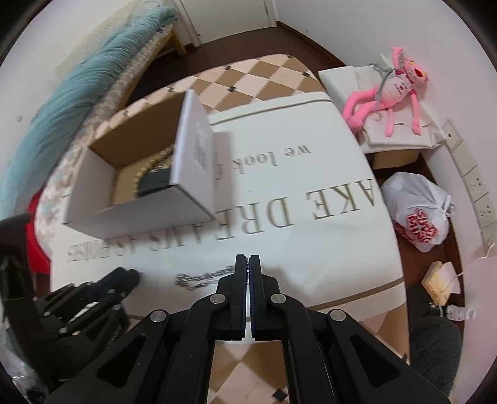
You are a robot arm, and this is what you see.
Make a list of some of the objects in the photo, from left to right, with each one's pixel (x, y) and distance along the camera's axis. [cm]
- black object: [154, 180]; 14.6 cm
- white cardboard box: [181, 119]; 14.1 cm
- white cloth: [295, 189]; 17.4 cm
- white cloth: [340, 83]; 52.9 cm

